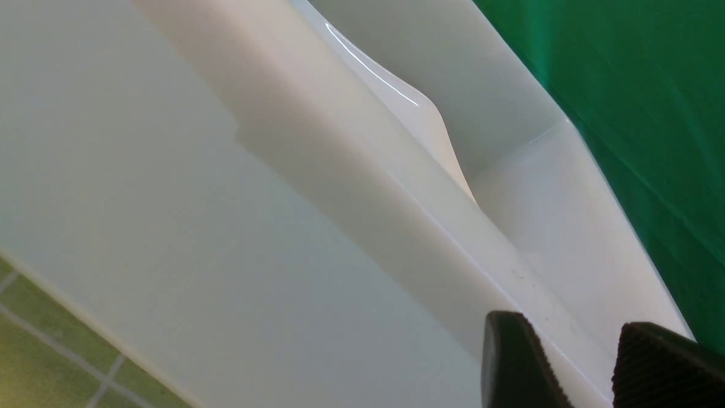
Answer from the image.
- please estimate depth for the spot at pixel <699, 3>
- It's roughly 55.7 centimetres from the lens.
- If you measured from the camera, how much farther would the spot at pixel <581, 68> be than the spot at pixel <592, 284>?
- Around 23.6 centimetres, I think.
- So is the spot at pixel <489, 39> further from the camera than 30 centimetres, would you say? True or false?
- True
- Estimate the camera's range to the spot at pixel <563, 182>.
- The depth is 46.9 centimetres.
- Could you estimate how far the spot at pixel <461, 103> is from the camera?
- Close to 55.5 centimetres.
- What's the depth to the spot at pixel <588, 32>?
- Around 58.1 centimetres.
